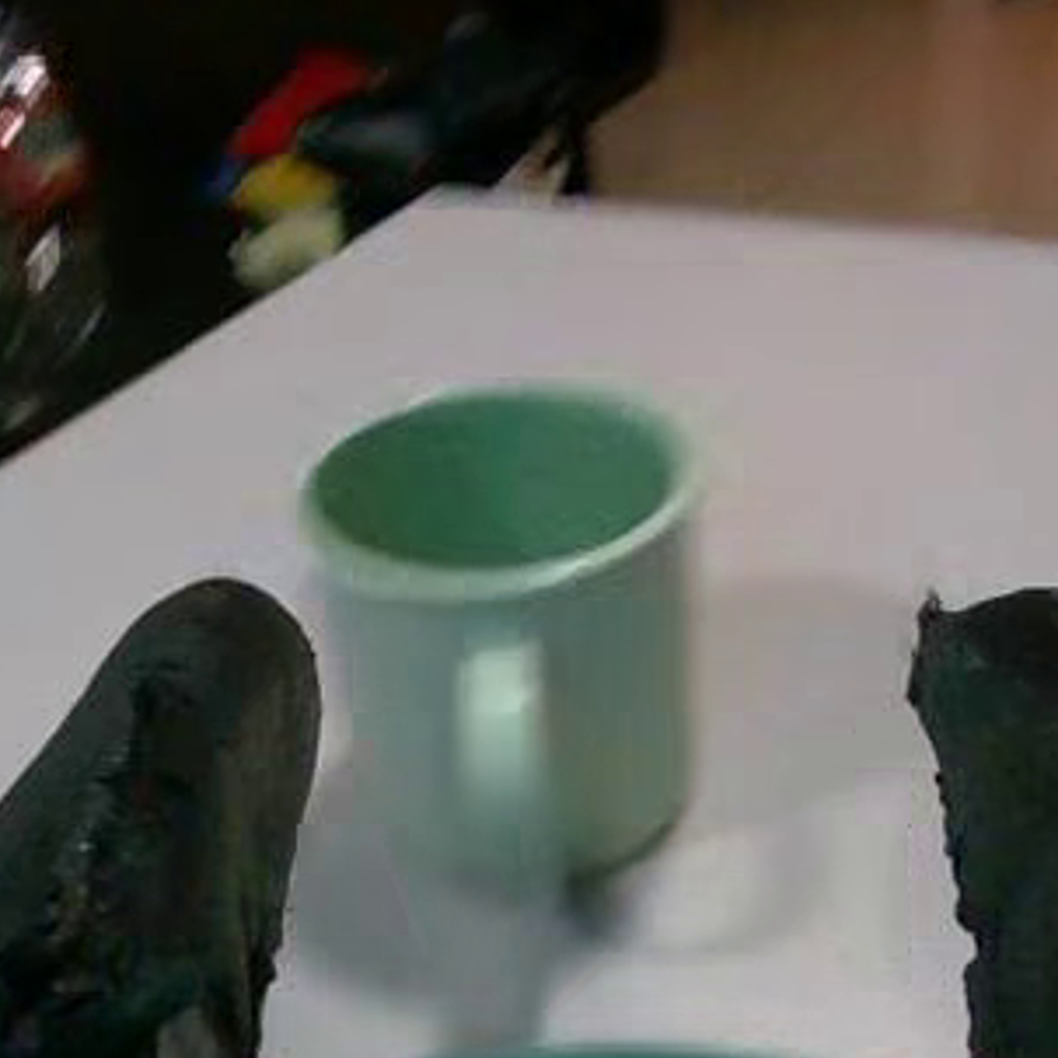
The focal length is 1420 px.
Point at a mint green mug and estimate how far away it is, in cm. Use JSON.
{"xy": [501, 529], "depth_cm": 30.8}
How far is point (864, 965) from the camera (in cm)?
25.4
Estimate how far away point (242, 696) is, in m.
0.084
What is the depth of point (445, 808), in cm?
27.1
